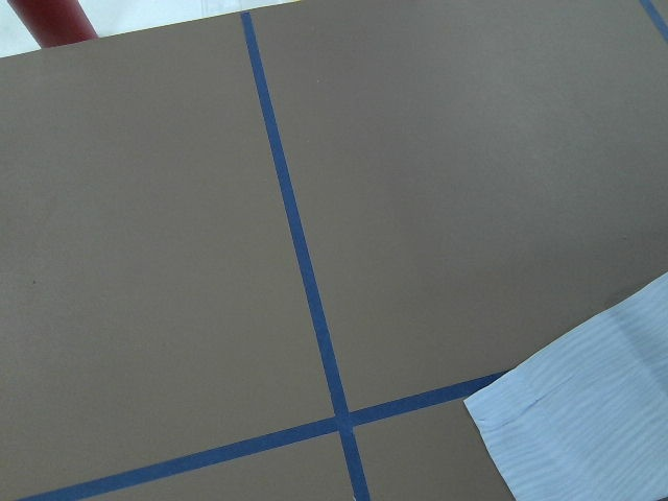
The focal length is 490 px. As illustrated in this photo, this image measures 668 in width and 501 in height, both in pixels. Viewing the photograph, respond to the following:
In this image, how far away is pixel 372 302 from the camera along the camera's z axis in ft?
1.234

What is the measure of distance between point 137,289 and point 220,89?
7.86 inches

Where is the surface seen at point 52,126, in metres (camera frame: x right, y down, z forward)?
(-0.252, -0.113, 0.434)

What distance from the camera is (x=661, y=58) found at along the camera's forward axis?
0.464 metres

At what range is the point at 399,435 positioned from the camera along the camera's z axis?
341 mm

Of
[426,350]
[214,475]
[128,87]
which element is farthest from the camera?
[128,87]

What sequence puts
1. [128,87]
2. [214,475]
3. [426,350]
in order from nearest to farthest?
[214,475], [426,350], [128,87]

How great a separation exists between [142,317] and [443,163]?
0.277m

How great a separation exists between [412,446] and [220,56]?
0.382 m

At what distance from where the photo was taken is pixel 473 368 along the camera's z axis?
1.174 feet

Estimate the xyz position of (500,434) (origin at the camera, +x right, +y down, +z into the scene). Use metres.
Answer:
(0.116, 0.127, 0.340)

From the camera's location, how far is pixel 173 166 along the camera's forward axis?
0.419 meters

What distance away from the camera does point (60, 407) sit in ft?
1.138

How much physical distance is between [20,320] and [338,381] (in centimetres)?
24.7

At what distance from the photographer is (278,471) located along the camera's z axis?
0.332 metres

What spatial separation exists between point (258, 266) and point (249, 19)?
261mm

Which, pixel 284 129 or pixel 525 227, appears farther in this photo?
pixel 284 129

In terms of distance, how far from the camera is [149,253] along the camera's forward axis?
1.281 feet

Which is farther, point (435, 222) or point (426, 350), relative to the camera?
point (435, 222)

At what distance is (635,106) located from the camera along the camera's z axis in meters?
0.443

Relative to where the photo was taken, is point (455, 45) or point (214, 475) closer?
point (214, 475)

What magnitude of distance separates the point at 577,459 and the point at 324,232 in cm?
24.6

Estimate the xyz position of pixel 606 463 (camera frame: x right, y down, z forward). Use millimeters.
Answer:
(187, 145, 332)
